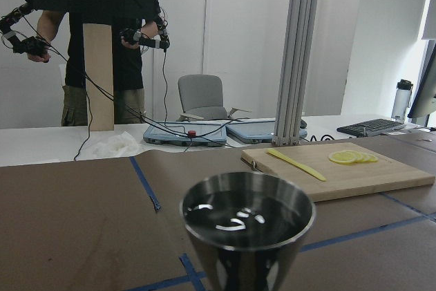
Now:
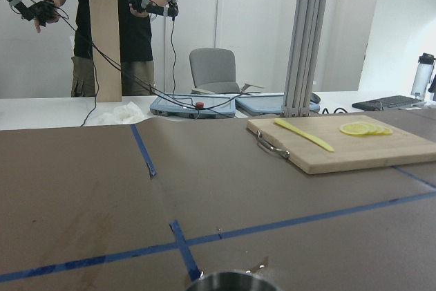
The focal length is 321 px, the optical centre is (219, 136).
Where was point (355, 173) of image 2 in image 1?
[346, 200]
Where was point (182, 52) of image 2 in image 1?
[170, 78]
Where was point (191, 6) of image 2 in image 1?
[178, 35]
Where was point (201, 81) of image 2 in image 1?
[190, 106]
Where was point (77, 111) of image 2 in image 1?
[71, 141]
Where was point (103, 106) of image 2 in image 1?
[97, 136]
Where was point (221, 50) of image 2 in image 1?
[209, 77]
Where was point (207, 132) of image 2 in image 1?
[204, 163]
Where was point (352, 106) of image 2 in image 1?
[337, 130]
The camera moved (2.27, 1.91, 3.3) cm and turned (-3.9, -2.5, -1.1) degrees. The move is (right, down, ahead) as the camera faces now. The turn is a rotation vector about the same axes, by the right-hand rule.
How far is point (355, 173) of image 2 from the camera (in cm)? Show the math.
In image 1: (346, 200)
Lens distortion: small
Without the rotation = (346, 200) rotated by (3.9, 2.5, 1.1) degrees = (360, 181)
Disparity in y = 181 - 173 = 8 px, too small to triangulate
Depth by eye ≈ 52.1 cm
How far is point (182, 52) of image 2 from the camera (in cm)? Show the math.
In image 1: (170, 78)
Lens distortion: small
Without the rotation = (170, 78) rotated by (3.9, 2.5, 1.1) degrees = (185, 55)
Disparity in x = 185 - 182 = 3 px, too small to triangulate
Depth by eye ≈ 259.6 cm
